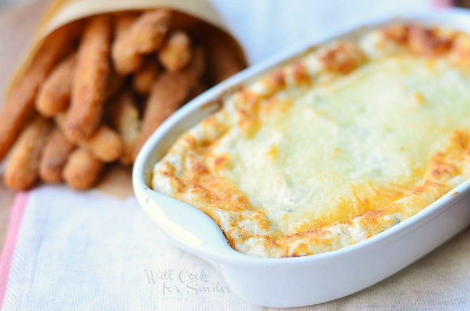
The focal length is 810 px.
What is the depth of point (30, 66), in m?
0.515
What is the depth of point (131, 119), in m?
0.500
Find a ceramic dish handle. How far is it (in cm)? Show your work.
Location: (184, 222)
Edge pixels: (136, 190), (232, 254)
Span in pixels = sqrt((232 - 136)^2 + (254 - 190)^2) = 115 px
Real span ≈ 5.5 cm
Depth = focal length * real span / span in pixels = 810 * 5.5 / 115 = 38.7 cm
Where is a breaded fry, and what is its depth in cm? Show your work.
Location: (89, 80)
Edge pixels: (79, 139), (101, 16)
Span in pixels = sqrt((101 - 79)^2 + (139 - 16)^2) = 125 px
Real span ≈ 7.5 cm
Depth = focal length * real span / span in pixels = 810 * 7.5 / 125 = 48.6 cm
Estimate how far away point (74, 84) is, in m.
0.494
